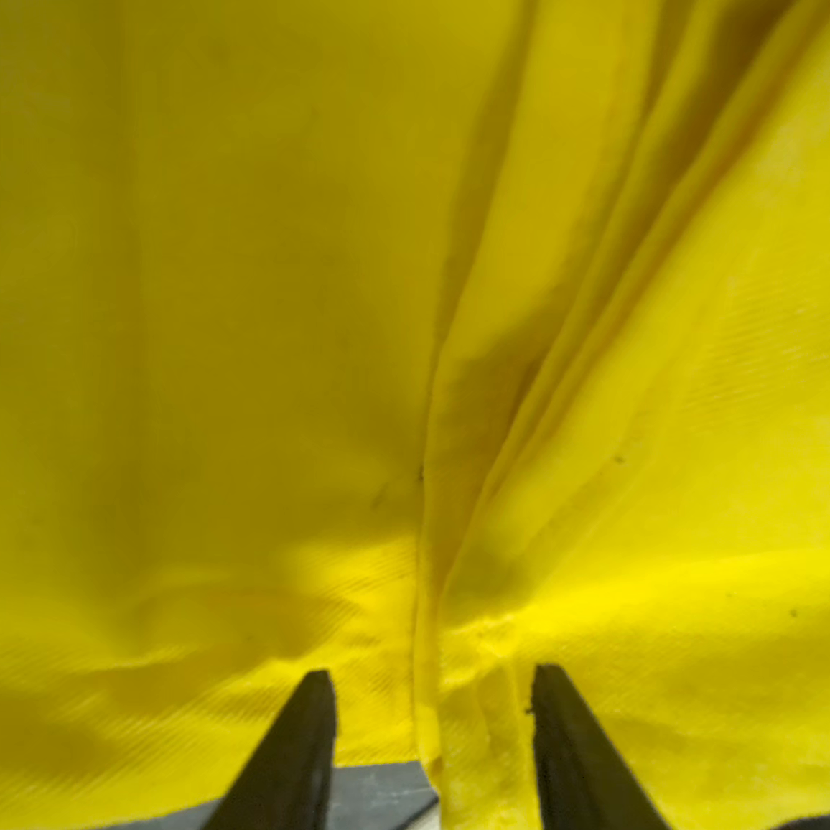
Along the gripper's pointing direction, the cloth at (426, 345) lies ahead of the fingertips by 3 centimetres.
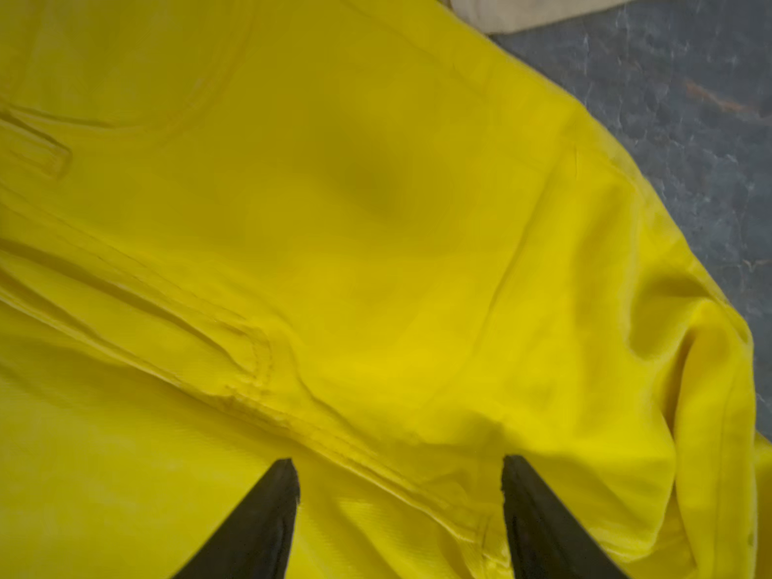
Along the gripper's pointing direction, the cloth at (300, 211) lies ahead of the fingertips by 10 centimetres.
